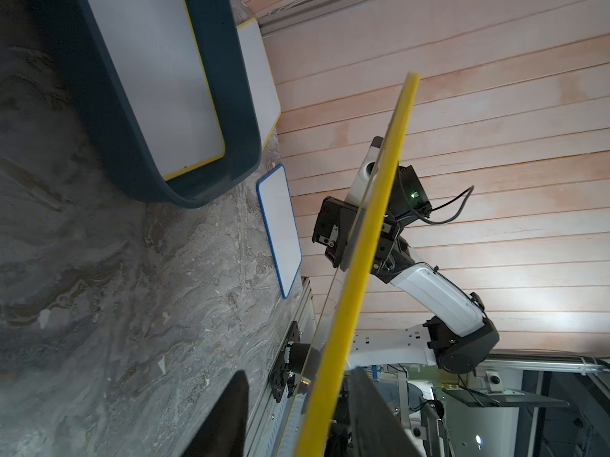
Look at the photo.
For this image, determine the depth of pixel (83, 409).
about 203 mm
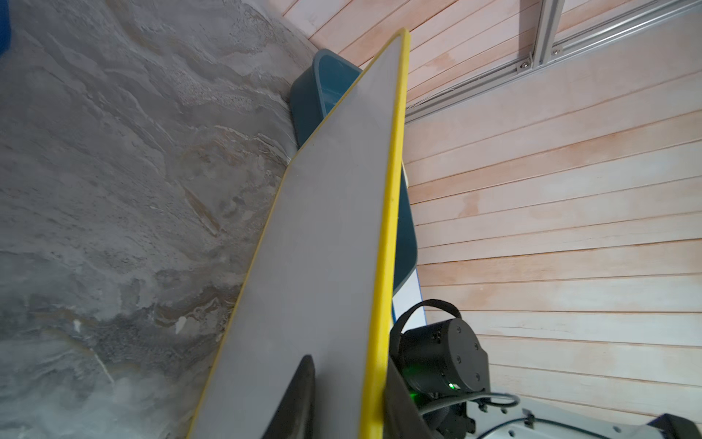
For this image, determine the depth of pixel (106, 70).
about 191 mm
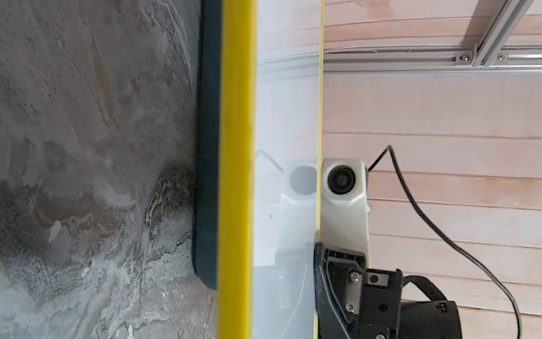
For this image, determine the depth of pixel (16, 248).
about 195 mm
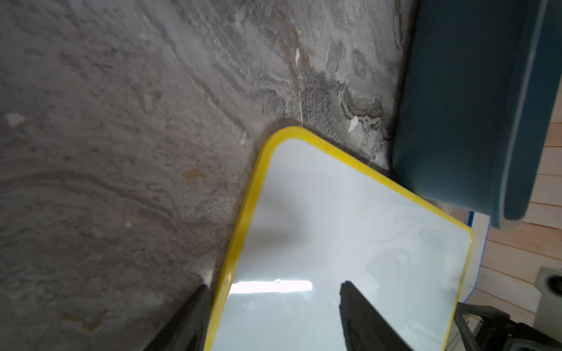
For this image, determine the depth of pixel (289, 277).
about 113 mm
